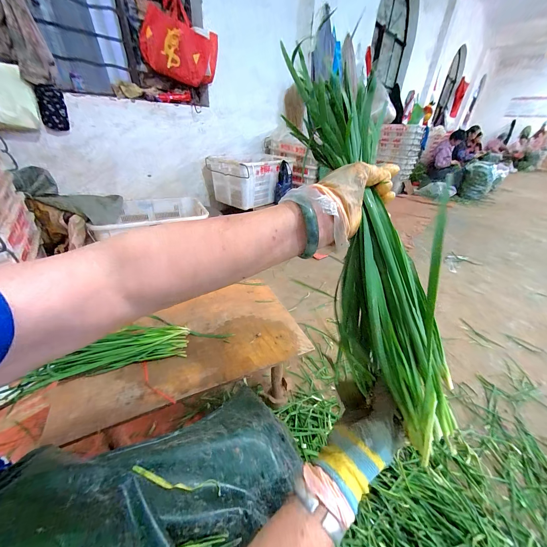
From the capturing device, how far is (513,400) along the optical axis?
942 millimetres

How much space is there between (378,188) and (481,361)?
1334 millimetres

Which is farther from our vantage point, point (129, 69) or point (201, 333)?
point (129, 69)

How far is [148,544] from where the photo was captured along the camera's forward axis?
0.280 m

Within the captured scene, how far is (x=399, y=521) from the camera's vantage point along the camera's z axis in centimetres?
61.2

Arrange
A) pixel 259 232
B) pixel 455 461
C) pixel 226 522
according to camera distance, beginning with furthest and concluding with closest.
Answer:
pixel 455 461 → pixel 226 522 → pixel 259 232

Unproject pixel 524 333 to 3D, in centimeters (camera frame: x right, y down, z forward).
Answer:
(134.8, 32.2, 126.6)

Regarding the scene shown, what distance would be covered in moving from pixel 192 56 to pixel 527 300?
2762 millimetres

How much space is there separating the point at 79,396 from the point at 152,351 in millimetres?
163

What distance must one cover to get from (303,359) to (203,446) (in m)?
0.709

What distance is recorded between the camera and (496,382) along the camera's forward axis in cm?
101.0

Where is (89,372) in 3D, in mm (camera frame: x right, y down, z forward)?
(-444, 239, 571)

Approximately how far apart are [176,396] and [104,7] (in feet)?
6.406

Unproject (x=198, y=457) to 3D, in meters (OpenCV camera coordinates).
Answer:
(-0.120, 0.295, 0.380)

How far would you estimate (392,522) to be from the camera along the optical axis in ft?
2.009

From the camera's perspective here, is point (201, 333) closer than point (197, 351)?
No

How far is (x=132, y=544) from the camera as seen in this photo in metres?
0.245

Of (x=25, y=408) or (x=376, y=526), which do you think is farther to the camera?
(x=25, y=408)

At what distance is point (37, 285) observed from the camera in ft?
0.553

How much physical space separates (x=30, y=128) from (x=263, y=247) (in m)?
1.769

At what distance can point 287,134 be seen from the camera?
7.155 feet

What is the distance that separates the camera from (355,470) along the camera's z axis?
0.824ft

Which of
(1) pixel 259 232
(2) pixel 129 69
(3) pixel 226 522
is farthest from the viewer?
(2) pixel 129 69
